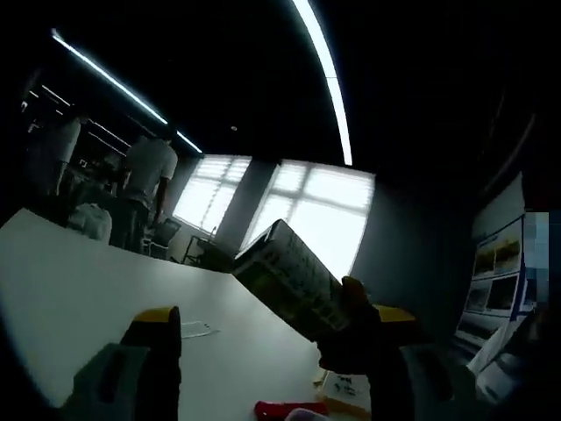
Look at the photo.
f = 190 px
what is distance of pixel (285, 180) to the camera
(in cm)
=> 331.6
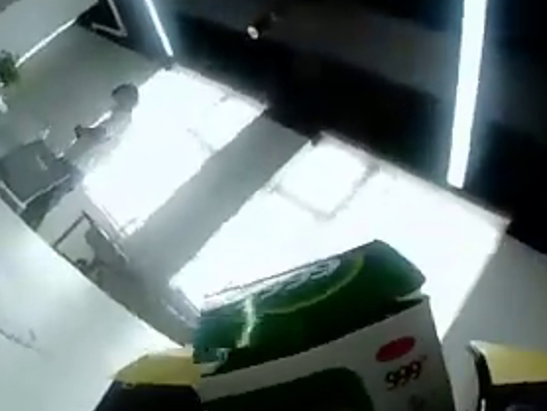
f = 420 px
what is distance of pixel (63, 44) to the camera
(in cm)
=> 560.6
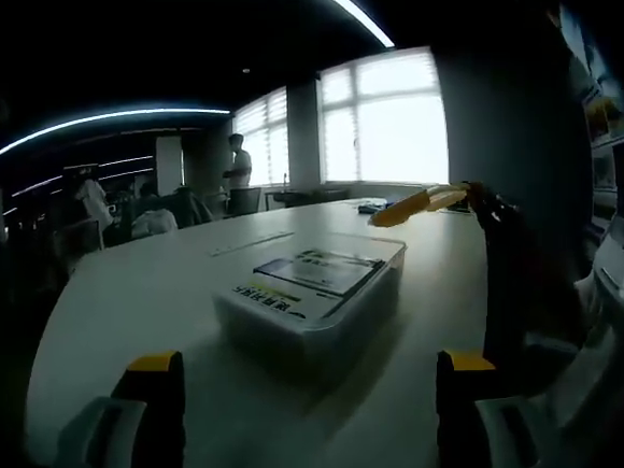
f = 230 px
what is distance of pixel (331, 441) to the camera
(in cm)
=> 10.6
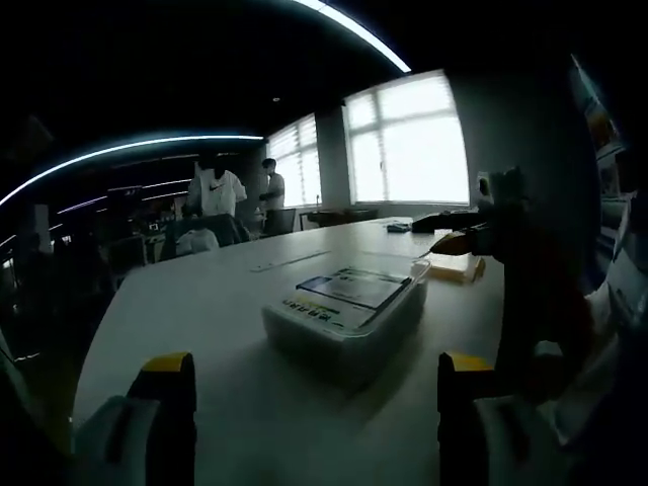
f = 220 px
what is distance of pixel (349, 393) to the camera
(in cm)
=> 17.5
